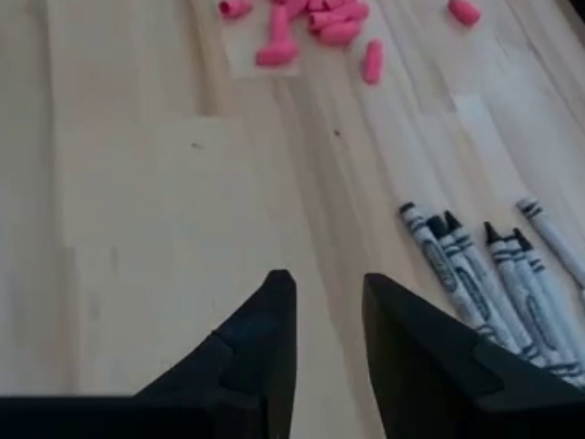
(1) If the camera swivels sideways, in which direction, left or right, is the grey crayon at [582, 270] lost before it is ever centred?
Solution: Left
(2) Of right or left, which half of the picture lacks the grey crayon?
Solution: Left
